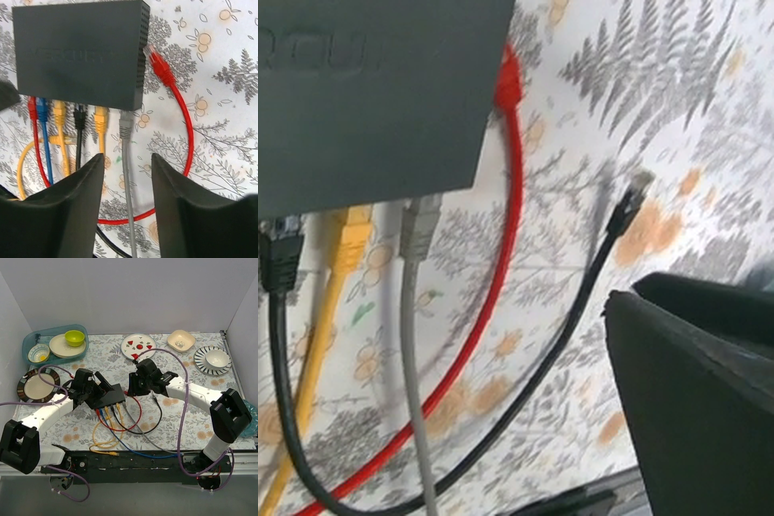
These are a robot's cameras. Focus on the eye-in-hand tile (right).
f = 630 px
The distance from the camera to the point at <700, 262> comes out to fifty-two centimetres.
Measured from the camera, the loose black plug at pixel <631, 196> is thirty-five centimetres away.
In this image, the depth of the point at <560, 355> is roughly forty-two centimetres.
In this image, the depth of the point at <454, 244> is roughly twenty-nine centimetres.
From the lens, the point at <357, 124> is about eighteen centimetres away.
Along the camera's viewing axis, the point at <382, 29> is seventeen centimetres out.
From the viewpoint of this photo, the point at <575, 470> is fifty-six centimetres away.
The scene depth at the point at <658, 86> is thirty-five centimetres.
